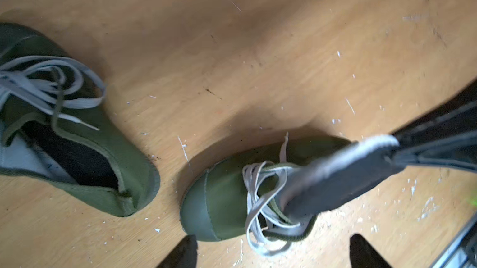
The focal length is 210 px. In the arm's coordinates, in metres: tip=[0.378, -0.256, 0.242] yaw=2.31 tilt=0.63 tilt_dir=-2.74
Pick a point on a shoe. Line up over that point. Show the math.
Shoe: at (36, 107)
Where the gripper would land: (235, 184)
Error right in the picture ≈ -0.197 m
Error up in the picture ≈ 0.079 m
Picture right, in the arm's axes = (cos(yaw), sin(yaw)) = (cos(2.31), sin(2.31)) = (-0.674, 0.739)
Picture up, in the arm's axes = (-sin(yaw), cos(yaw)) = (-0.739, -0.674)
Move = error right · picture right + error up · picture up = -0.197 · (-0.674, 0.739) + 0.079 · (-0.739, -0.674) = (0.074, -0.199) m
New position = tip + move = (0.378, -0.256) + (0.074, -0.199) = (0.452, -0.455) m
Length of the move = √(0.074² + (-0.199)²) = 0.212 m
Lined up to begin with (within 0.02 m)? 0.212 ≥ 0.02, so no
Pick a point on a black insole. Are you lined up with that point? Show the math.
Black insole: at (82, 161)
Where the gripper would land: (235, 184)
Error right in the picture ≈ -0.174 m
Error up in the picture ≈ 0.029 m
Picture right, in the arm's axes = (cos(yaw), sin(yaw)) = (cos(2.31), sin(2.31)) = (-0.674, 0.739)
Picture up, in the arm's axes = (-sin(yaw), cos(yaw)) = (-0.739, -0.674)
Move = error right · picture right + error up · picture up = -0.174 · (-0.674, 0.739) + 0.029 · (-0.739, -0.674) = (0.096, -0.148) m
New position = tip + move = (0.378, -0.256) + (0.096, -0.148) = (0.474, -0.404) m
Length of the move = √(0.096² + (-0.148)²) = 0.176 m
Lined up (within 0.02 m)? 0.176 ≥ 0.02, so no
